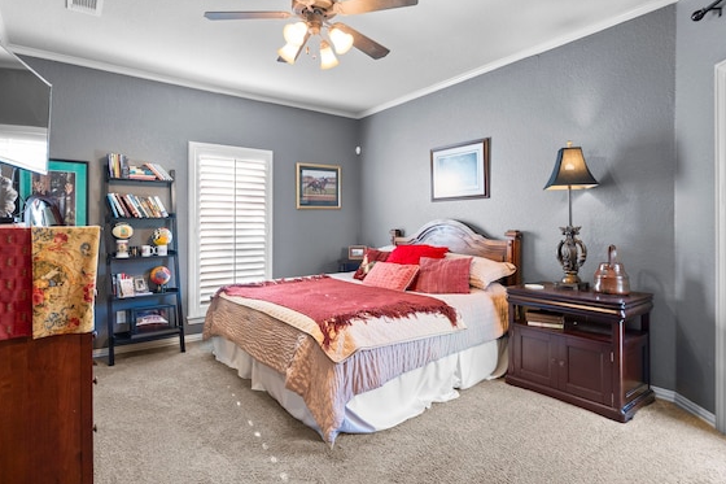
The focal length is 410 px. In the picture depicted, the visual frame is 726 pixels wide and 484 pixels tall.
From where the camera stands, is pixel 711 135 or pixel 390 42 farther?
pixel 390 42

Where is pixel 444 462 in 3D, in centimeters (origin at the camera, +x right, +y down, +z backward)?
(42, 117, -225)

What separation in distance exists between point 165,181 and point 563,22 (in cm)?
378

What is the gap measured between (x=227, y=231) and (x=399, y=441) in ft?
10.2

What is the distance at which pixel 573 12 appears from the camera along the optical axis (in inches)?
121

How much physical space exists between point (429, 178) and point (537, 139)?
4.36ft

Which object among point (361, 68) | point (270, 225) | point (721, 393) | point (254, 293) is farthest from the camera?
point (270, 225)

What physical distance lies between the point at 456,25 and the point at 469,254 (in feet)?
6.95

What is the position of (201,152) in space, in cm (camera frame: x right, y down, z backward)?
(-179, -99, -445)

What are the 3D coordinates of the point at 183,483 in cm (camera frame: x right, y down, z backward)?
(-89, 119, -204)

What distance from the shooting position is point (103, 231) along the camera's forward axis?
3870 millimetres

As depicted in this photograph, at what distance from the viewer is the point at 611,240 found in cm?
327

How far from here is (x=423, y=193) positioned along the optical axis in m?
4.91

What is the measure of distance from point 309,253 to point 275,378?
256 cm

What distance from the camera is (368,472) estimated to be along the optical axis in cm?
214

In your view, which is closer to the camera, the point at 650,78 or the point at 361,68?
the point at 650,78

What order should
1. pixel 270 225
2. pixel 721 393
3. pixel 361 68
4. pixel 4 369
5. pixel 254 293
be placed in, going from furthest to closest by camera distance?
pixel 270 225 > pixel 361 68 > pixel 254 293 > pixel 721 393 > pixel 4 369

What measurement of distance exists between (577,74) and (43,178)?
469cm

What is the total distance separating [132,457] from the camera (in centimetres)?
225

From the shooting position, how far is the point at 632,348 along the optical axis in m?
2.88

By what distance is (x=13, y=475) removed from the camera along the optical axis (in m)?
1.66

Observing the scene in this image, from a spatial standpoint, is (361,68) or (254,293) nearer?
(254,293)

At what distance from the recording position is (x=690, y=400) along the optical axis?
286cm
